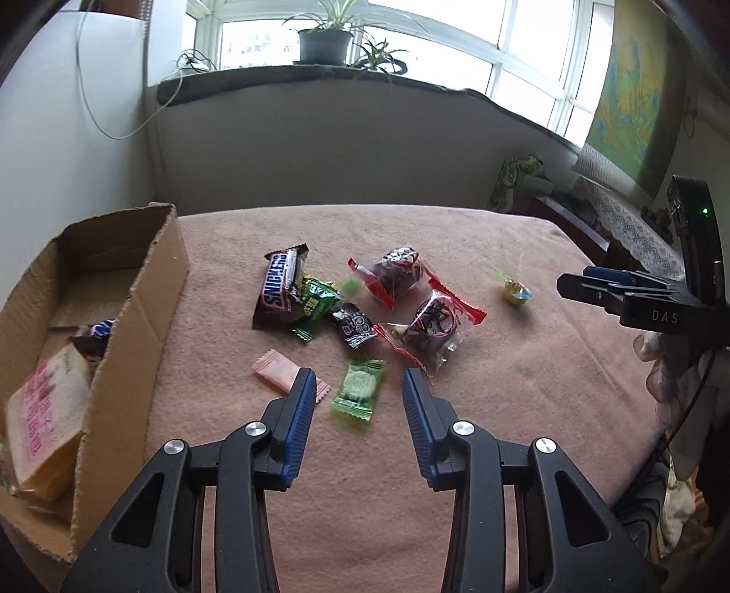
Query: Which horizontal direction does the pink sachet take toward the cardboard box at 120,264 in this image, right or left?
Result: left
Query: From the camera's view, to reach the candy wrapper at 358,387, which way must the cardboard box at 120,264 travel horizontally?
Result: right
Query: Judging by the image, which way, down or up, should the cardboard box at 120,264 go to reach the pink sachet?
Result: down
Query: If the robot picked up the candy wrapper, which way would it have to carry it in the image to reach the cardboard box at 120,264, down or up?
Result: up
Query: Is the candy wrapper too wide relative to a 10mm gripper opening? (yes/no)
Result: yes
